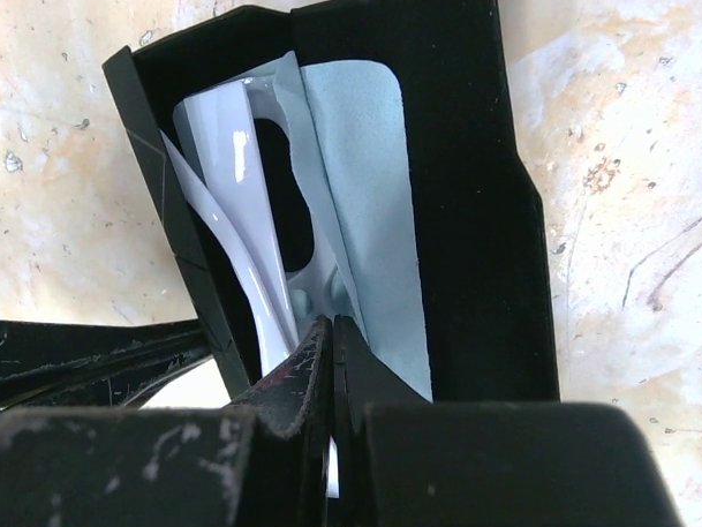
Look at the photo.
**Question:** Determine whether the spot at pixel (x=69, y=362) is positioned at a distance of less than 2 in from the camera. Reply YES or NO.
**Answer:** NO

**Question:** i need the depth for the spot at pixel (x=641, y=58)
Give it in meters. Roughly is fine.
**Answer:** 0.11 m

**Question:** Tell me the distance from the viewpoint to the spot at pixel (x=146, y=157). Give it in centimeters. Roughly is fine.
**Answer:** 12 cm

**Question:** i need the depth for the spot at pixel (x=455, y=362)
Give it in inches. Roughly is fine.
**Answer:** 6 in

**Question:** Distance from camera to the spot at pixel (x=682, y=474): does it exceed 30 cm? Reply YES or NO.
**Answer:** NO

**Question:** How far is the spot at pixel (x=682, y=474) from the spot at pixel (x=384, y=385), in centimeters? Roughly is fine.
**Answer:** 12 cm

